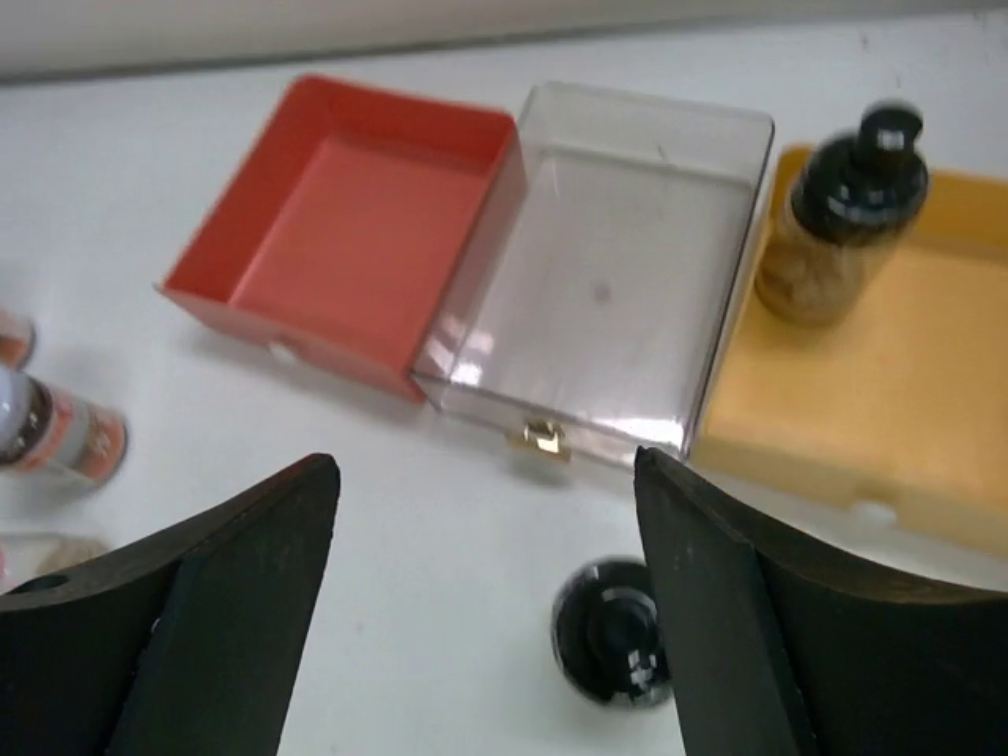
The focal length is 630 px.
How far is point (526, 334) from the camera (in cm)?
41.6
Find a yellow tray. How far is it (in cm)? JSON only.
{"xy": [879, 408], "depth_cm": 36.3}
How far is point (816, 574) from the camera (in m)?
0.074
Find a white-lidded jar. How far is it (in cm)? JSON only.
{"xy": [54, 432], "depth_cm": 37.6}
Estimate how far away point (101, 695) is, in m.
0.063
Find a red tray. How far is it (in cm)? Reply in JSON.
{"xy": [326, 252], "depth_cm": 46.4}
